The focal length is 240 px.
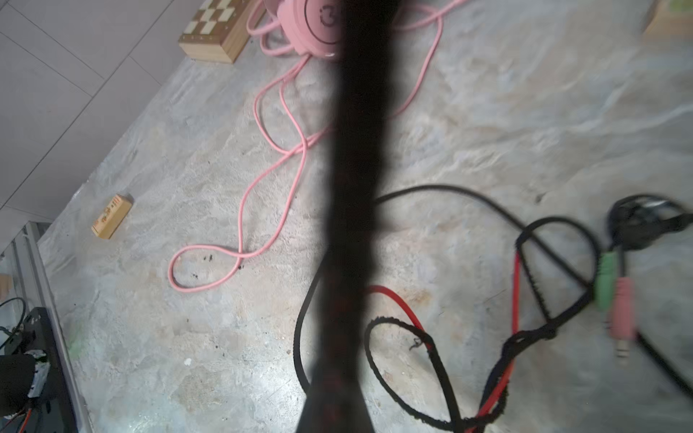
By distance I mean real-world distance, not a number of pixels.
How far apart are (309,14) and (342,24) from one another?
3.8cm

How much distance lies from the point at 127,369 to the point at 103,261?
166mm

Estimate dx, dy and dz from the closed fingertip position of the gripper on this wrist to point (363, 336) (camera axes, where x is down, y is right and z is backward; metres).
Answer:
(0.029, 0.026, -0.106)

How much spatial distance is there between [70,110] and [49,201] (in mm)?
172

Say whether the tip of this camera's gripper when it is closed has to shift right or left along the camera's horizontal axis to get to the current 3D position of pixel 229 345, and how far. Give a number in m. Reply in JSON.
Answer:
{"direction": "left", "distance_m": 0.102}

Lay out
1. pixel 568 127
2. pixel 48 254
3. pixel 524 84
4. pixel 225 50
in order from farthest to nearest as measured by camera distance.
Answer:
1. pixel 48 254
2. pixel 225 50
3. pixel 524 84
4. pixel 568 127

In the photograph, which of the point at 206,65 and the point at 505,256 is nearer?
the point at 505,256

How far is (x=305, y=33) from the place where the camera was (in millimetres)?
279

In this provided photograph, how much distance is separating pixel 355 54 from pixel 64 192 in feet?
1.96

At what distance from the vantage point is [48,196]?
46.5cm

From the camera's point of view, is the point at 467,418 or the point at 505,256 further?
the point at 505,256

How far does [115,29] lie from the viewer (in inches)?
16.72

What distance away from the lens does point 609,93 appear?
0.19 metres

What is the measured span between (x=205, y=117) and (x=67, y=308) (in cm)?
32.4

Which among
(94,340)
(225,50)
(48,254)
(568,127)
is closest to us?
(568,127)

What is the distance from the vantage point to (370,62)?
292 millimetres

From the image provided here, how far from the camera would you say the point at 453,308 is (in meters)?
0.18

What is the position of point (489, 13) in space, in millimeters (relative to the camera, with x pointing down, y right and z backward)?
(-216, 163, -256)

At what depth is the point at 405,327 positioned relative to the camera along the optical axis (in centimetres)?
19.2

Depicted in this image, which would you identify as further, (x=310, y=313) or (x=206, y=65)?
(x=206, y=65)

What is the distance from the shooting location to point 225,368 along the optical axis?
23.4 cm

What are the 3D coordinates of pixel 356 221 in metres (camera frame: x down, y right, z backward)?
(-0.010, 0.022, -0.235)

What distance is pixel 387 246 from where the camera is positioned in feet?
0.71

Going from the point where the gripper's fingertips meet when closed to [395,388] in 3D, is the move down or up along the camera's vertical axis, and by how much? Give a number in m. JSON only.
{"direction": "down", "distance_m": 0.058}

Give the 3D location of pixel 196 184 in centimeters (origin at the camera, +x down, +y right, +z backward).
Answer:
(-6.3, -18.8, -33.4)

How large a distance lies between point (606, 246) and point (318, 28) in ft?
1.05

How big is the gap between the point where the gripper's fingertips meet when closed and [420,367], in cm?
11.6
